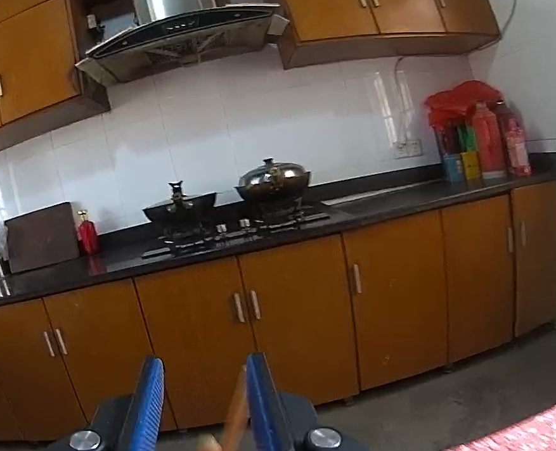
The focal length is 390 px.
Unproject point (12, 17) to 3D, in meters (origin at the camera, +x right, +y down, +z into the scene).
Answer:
(-1.132, -1.005, 1.293)

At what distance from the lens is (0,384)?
1.257 metres

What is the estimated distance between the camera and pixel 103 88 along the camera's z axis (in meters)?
1.679

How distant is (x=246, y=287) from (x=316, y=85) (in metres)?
1.101

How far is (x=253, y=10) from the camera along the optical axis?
1.366 m

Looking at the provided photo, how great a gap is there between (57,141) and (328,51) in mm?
1388

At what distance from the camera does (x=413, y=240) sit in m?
1.401

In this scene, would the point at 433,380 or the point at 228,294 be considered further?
the point at 433,380

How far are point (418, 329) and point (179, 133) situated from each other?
137.5cm

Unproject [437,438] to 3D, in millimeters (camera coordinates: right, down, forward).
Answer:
(595, 710, 1143)

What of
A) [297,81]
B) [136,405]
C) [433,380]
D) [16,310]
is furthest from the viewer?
[297,81]

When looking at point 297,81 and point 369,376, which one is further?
point 297,81

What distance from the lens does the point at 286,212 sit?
62.47 inches

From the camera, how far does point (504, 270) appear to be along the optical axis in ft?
4.818

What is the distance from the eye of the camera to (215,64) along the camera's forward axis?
179.9cm

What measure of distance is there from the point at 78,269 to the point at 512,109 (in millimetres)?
2225

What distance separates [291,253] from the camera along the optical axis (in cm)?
134.9

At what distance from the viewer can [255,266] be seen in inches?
52.68

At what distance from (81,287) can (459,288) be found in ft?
4.783

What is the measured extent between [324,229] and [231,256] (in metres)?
0.336

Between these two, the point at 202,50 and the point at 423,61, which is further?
the point at 423,61

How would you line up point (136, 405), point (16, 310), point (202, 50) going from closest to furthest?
point (136, 405), point (16, 310), point (202, 50)

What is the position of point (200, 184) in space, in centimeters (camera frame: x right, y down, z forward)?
(-36.7, -20.1, 183.7)
